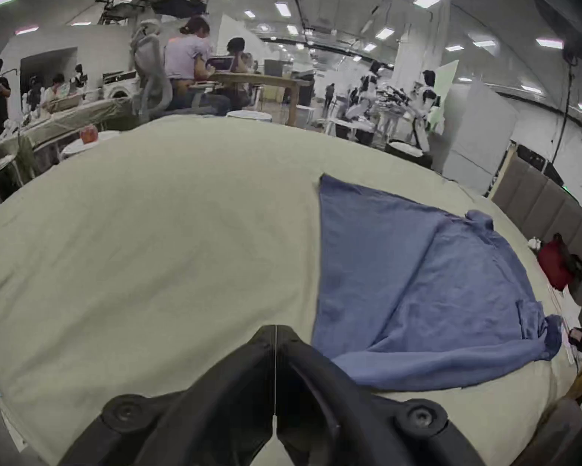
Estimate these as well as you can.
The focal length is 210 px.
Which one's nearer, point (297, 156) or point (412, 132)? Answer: It looks like point (297, 156) is nearer.
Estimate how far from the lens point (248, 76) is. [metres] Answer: 1.479m.
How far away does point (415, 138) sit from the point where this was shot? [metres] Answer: The camera is 2.620m from point (415, 138).
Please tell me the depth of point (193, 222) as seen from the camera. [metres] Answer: 0.271m, roughly.
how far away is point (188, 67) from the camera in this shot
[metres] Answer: Somewhere near 1.117m.
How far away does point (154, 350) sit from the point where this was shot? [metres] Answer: The depth is 0.134m.
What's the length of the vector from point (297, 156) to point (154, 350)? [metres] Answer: Just about 0.554m.
